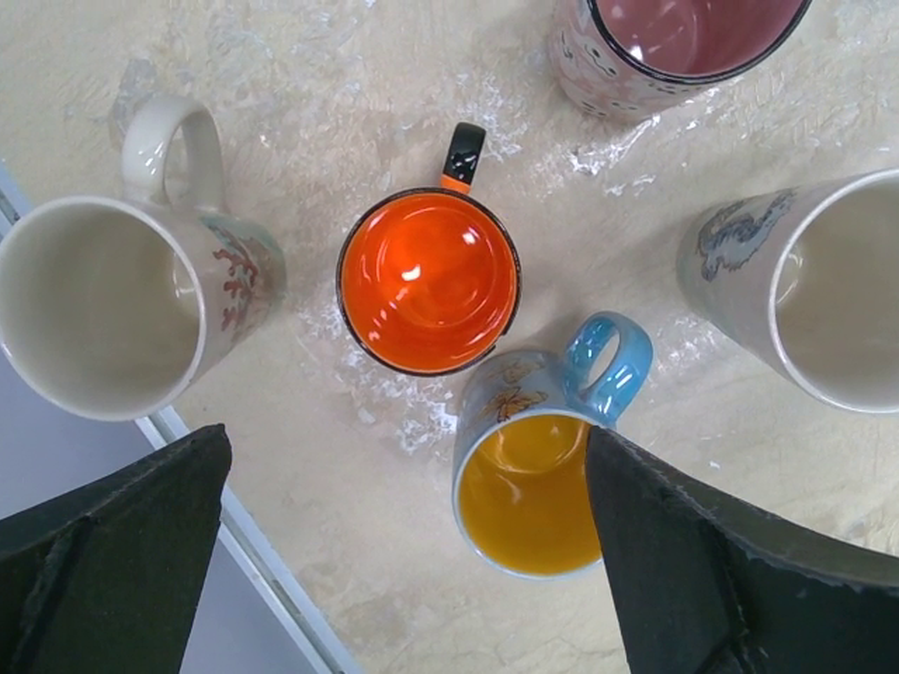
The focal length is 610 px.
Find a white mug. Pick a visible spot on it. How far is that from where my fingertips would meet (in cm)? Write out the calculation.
Where the fingertips would meet: at (406, 441), depth ≈ 14.8 cm
White mug: at (138, 280), depth ≈ 33.9 cm
Forward = object depth − fingertip depth = 33.9 − 14.8 = 19.1 cm
Right of the fingertips ≈ -16.2 cm
Down from the fingertips ≈ -5.9 cm
Total distance = √(forward² + right² + down²) = √(19.1² + (-16.2)² + (-5.9)²) = 25.7 cm
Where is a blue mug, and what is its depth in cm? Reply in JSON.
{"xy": [531, 413], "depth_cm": 26.4}
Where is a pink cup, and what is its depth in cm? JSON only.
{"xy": [610, 42], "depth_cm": 22.7}
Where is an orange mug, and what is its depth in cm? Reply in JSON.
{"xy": [427, 280], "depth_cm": 36.3}
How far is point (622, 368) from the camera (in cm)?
27.2
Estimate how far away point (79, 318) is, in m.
0.281
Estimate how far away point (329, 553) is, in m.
0.416
